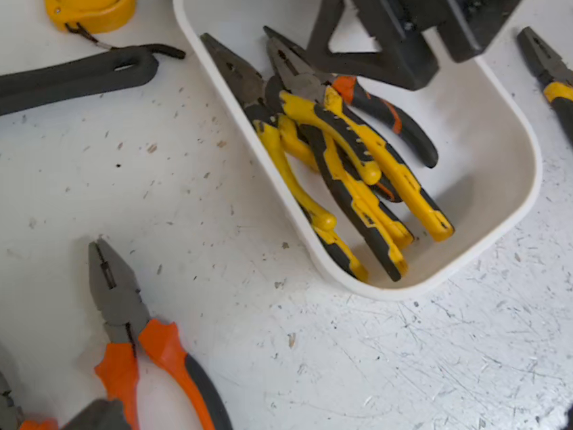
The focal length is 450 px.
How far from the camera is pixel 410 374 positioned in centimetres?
28.8

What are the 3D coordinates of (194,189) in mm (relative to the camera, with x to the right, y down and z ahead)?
(-59, -17, 312)

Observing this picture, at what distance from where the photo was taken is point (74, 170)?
0.31 meters

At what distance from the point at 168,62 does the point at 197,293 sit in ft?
0.52

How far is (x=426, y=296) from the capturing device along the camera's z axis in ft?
0.99

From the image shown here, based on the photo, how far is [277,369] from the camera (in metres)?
0.29

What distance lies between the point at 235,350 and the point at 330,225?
9.0 cm

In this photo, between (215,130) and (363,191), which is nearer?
(363,191)

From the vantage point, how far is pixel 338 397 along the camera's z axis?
0.929ft

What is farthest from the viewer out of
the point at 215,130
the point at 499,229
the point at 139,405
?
the point at 215,130

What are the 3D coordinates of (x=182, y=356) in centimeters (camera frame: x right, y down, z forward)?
(-5.5, 7.2, 27.2)

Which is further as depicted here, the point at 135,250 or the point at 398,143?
the point at 398,143

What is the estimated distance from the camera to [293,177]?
0.30 metres

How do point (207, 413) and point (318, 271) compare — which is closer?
point (207, 413)

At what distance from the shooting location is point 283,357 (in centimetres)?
28.8

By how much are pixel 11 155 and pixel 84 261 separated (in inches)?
3.23

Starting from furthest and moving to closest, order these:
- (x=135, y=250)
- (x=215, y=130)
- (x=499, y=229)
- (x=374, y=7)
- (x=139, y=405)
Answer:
(x=215, y=130)
(x=135, y=250)
(x=139, y=405)
(x=499, y=229)
(x=374, y=7)

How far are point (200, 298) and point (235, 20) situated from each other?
0.627 feet

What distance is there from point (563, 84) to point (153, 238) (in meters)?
0.33

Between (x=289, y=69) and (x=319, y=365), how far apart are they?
18.2 cm

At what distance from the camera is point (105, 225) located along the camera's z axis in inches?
11.93

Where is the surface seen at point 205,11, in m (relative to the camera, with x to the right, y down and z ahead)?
(-0.056, -0.137, 0.321)

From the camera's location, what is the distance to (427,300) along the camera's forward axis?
30.1 centimetres
